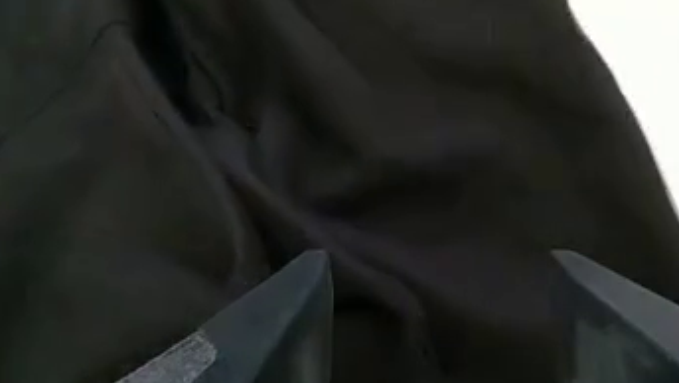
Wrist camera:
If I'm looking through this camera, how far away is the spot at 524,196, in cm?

16.5 centimeters

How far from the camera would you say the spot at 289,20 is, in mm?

183 millimeters

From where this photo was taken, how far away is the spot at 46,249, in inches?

7.1 inches

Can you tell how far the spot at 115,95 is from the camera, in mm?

187 millimeters

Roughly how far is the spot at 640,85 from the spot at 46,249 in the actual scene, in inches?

6.7 inches

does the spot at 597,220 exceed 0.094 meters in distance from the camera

yes

